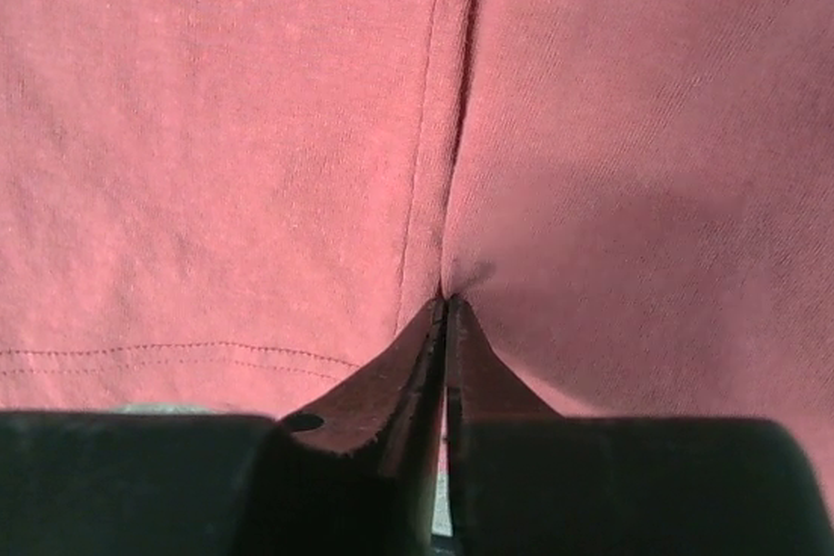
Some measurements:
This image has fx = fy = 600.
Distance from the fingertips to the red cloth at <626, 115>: 2.5 inches.
